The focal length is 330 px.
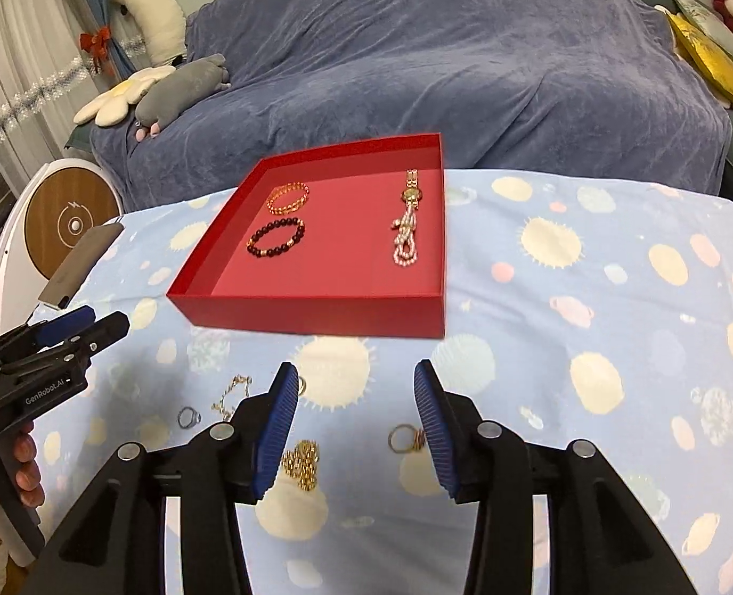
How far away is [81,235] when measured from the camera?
85.2 centimetres

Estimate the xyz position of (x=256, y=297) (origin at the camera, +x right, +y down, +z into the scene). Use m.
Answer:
(-0.080, 0.001, 0.231)

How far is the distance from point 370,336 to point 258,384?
96 mm

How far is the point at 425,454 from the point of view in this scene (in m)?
0.188

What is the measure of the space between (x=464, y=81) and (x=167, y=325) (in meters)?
0.771

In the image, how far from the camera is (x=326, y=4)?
32.28 inches

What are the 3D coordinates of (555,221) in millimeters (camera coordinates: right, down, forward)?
(192, -75, 285)

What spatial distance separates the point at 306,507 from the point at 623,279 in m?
0.308

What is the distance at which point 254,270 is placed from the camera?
1.077 feet

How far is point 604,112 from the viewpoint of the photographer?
53.9 cm

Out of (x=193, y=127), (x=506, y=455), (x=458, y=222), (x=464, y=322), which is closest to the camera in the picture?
(x=506, y=455)

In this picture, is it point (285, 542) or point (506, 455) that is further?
point (285, 542)

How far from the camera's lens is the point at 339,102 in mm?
712

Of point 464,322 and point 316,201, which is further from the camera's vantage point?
point 316,201

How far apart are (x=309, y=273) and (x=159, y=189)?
103.6cm

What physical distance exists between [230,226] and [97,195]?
1079mm

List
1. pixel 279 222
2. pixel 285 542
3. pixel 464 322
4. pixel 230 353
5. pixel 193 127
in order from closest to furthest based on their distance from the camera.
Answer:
pixel 285 542 → pixel 464 322 → pixel 230 353 → pixel 279 222 → pixel 193 127

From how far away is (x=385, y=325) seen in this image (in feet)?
0.752

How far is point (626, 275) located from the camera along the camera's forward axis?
22.6cm

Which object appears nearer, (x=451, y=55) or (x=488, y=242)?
(x=488, y=242)

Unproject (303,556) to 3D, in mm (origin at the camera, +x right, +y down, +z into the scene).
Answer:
(-37, 162, 154)

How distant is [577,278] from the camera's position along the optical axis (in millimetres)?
240

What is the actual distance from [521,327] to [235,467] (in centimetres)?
21.6
